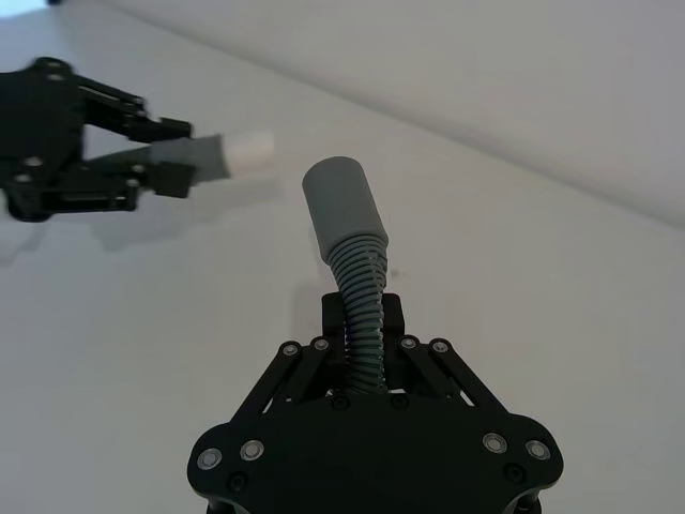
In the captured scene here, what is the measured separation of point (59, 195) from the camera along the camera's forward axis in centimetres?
16.8

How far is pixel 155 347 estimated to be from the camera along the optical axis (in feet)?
0.718

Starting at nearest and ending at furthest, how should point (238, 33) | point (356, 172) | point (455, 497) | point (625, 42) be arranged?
point (455, 497)
point (356, 172)
point (625, 42)
point (238, 33)

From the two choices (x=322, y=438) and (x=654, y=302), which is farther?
(x=654, y=302)

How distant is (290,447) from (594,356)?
186 mm

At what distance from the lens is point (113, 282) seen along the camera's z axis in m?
0.244

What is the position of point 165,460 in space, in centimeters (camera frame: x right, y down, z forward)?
(-8.0, 9.1, 18.6)

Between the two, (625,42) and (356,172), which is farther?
(625,42)

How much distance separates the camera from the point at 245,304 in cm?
23.6

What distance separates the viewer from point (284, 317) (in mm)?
232

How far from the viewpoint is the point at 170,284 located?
244 mm

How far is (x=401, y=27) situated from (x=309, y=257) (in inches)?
8.43

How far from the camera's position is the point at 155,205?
28.6 cm

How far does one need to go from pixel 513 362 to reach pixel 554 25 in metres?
0.220

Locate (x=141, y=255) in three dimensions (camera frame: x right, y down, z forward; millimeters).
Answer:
(-125, -1, 257)

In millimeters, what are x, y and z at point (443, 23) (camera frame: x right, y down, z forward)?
(75, -178, 317)

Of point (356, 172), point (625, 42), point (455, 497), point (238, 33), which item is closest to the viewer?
point (455, 497)

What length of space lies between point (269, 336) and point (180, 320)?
50mm

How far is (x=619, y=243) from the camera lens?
0.878ft

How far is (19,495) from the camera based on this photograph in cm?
17.7

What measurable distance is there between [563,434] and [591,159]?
0.684 ft

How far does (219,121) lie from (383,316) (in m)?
0.273
